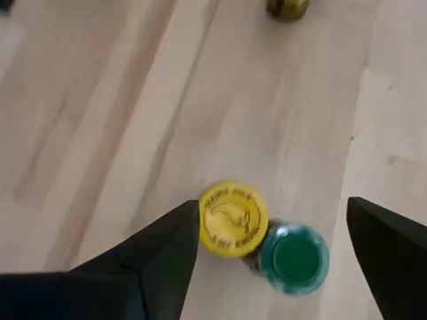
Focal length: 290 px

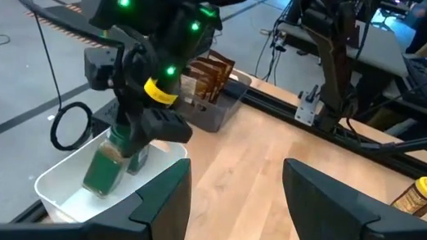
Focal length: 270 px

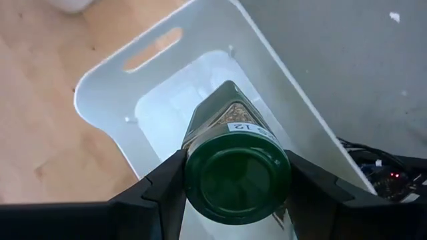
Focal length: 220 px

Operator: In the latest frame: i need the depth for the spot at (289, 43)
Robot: The spot at (289, 43) sits about 1.050 m away.
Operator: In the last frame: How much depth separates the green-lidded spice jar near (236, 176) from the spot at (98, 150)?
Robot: The spot at (98, 150) is farther by 0.151 m.
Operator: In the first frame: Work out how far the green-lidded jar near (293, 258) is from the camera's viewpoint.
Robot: Maybe 0.178 m.
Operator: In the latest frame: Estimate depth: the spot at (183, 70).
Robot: Close to 0.231 m.
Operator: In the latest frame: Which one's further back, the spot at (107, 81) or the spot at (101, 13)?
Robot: The spot at (101, 13) sits farther back.
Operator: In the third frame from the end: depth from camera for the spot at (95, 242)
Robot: 0.282 m, roughly.
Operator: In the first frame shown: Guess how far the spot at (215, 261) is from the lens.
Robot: I'd estimate 0.278 m.
